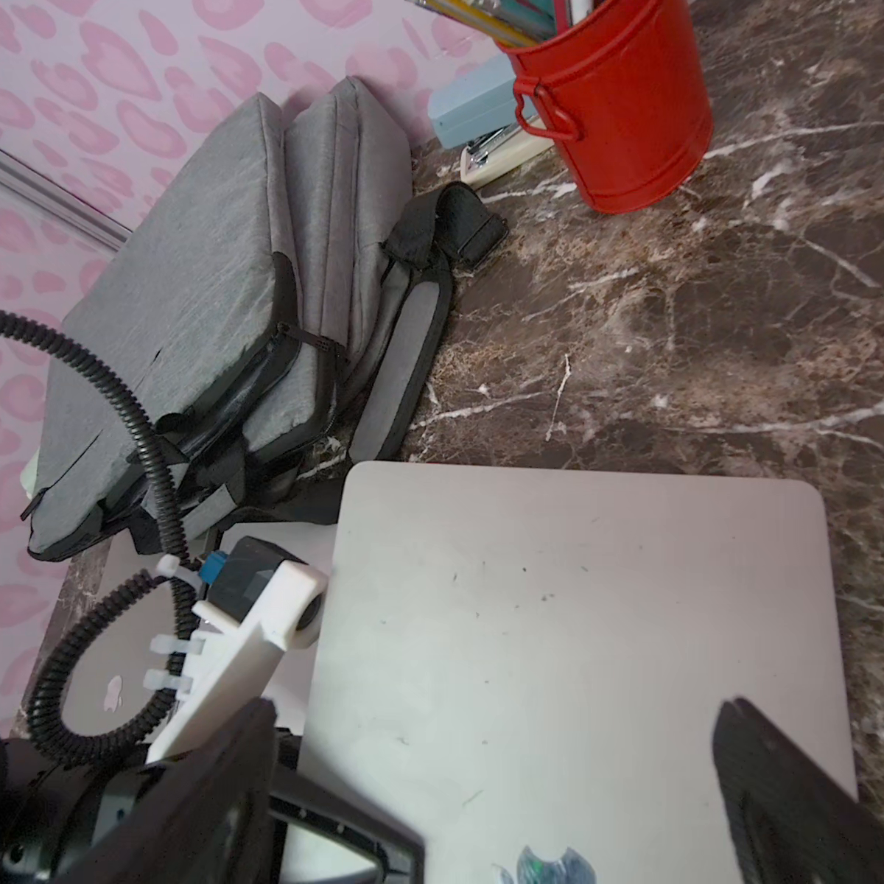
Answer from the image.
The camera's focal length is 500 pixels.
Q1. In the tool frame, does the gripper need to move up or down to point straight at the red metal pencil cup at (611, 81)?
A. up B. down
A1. A

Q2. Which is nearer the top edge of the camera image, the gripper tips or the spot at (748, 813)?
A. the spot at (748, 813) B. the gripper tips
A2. B

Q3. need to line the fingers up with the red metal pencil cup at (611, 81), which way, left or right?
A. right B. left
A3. A

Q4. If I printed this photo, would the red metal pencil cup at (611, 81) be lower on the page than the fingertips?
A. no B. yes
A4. A

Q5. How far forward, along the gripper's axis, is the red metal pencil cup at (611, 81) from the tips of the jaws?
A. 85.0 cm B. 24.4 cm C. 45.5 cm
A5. B

